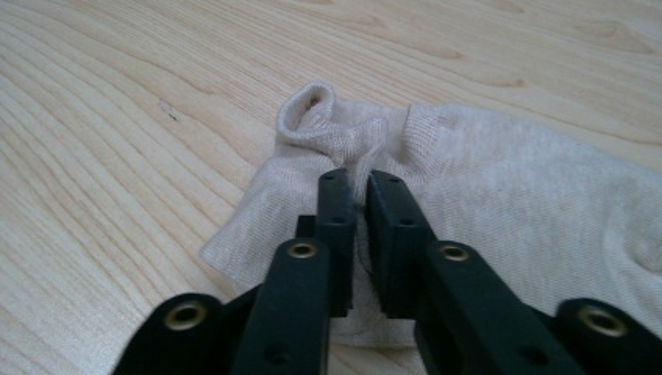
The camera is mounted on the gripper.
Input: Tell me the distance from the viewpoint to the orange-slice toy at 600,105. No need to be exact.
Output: can't see any orange-slice toy
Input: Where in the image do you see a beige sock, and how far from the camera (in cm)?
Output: 501,194, 10cm
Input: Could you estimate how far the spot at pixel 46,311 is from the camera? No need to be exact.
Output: ~11cm
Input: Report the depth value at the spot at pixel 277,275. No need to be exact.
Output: ~6cm
